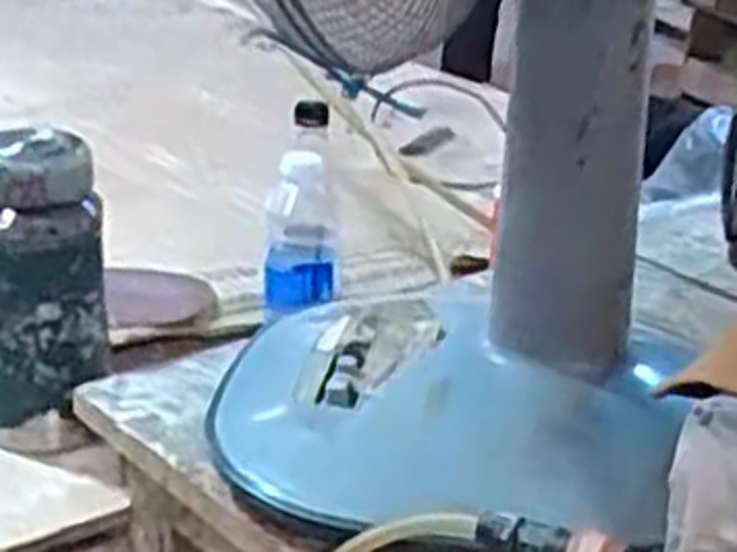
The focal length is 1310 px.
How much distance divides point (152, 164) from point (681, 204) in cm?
65.3

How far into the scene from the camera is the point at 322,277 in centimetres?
106.1

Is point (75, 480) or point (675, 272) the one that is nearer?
point (75, 480)

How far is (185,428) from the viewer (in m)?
0.880

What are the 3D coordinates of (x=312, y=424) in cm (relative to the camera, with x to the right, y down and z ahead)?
(-3.4, 9.0, 80.0)

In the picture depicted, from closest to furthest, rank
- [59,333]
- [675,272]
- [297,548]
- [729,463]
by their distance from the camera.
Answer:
[729,463], [297,548], [59,333], [675,272]

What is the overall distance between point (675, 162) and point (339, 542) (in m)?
0.781

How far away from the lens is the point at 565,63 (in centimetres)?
83.3

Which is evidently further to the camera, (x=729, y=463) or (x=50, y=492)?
(x=50, y=492)

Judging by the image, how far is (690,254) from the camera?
3.911 feet

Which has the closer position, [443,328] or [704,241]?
[443,328]

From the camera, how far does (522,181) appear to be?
2.635 feet

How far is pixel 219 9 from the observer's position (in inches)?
114.28

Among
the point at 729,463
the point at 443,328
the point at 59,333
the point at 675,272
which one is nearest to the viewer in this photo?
the point at 729,463

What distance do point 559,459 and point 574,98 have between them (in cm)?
25.3

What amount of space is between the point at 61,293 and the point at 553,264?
0.398m

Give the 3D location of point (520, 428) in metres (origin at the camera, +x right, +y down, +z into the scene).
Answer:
(0.090, 0.090, 0.766)

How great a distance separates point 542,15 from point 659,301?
376mm

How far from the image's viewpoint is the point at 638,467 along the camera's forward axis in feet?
2.410

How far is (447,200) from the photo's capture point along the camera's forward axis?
1.355m

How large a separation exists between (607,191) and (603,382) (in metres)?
0.118

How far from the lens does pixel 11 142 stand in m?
0.981

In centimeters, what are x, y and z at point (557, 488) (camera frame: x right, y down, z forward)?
(10.8, 12.2, 73.9)
